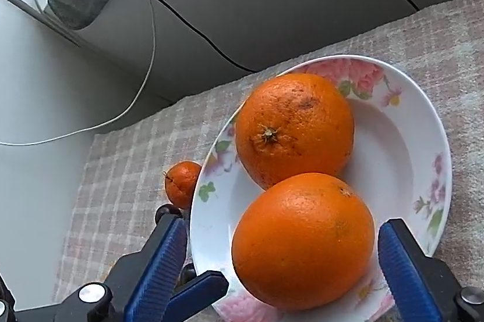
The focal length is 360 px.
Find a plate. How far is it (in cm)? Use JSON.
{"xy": [416, 137], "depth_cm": 17.7}
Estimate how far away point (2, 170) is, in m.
0.422
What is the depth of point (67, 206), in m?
0.499
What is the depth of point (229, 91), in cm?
35.4
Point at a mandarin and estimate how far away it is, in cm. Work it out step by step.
Position in the image: (183, 182)
Opposite edges: (173, 205), (185, 160)
Apparent size = √((185 − 173)² + (205 − 160)²) = 47 px
Real size ≈ 4.0 cm
Depth = focal length × real size / apparent size = 360 × 4.0 / 47 = 30.6 cm
